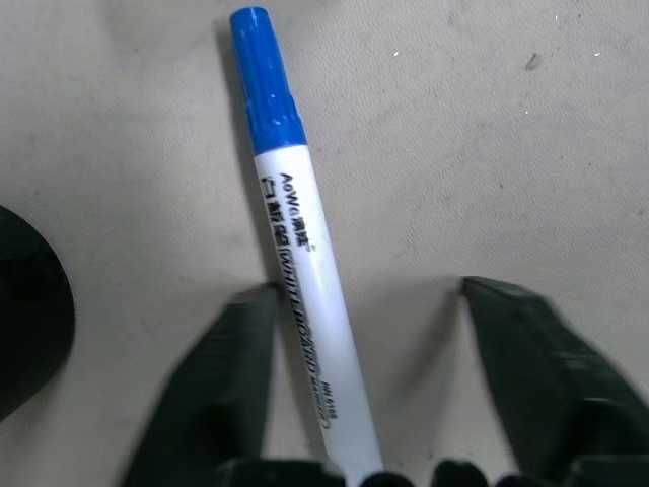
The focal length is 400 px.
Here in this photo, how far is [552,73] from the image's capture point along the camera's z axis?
0.101 meters

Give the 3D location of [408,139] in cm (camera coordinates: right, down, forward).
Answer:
(2.2, -2.7, 10.3)

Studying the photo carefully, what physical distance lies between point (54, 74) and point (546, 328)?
123 mm

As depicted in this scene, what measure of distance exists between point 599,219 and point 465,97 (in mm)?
51

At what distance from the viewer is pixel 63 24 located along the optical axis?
0.309 feet

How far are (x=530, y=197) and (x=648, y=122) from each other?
3.6 centimetres

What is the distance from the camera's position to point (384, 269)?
0.354 feet

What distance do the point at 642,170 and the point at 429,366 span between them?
0.259 ft

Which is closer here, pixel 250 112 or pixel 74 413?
pixel 250 112

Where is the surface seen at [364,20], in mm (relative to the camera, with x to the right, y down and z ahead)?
(10, -55, 97)

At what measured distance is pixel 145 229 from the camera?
0.104m

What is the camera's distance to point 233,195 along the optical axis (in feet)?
0.339

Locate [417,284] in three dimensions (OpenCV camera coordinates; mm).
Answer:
(25, 11, 109)

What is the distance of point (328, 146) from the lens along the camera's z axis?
0.335 ft

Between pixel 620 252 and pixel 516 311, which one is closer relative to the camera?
pixel 516 311

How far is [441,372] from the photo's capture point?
11.3cm

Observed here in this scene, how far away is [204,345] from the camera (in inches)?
3.13

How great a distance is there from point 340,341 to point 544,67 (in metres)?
0.087

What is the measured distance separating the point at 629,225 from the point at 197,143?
11.9 centimetres

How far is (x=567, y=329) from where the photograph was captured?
2.90 inches
